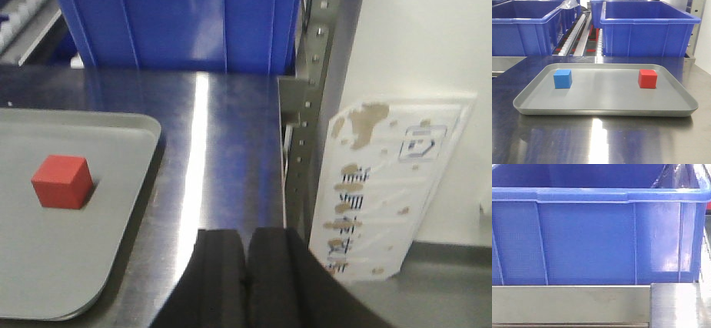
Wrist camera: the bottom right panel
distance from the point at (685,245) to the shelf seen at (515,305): 27.3 centimeters
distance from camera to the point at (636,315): 61.5 centimeters
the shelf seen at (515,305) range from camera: 64.3 centimeters
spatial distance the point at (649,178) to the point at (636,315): 47.6 centimeters
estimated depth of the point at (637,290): 60.4 centimeters
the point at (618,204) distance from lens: 56.8 centimeters
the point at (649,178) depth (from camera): 100.3 centimeters
